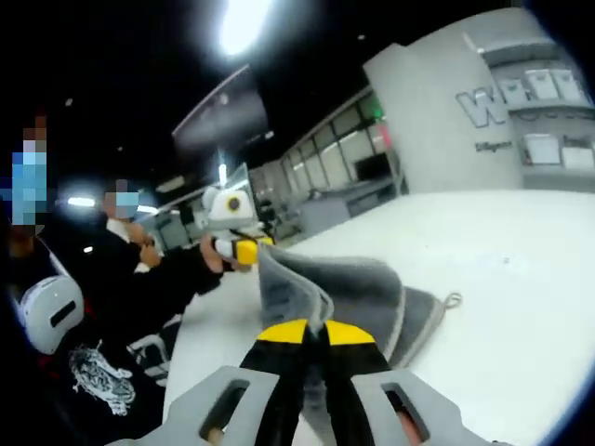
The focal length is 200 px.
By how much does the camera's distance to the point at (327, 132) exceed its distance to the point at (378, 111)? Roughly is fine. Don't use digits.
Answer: one hundred thirty-five centimetres
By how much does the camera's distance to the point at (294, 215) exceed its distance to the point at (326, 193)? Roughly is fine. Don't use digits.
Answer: eighty-nine centimetres
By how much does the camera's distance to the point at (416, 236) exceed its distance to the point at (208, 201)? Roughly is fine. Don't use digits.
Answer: eighteen centimetres
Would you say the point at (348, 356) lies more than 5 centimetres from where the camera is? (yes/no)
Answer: yes
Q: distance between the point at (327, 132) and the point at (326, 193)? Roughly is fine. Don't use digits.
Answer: two hundred fifty centimetres
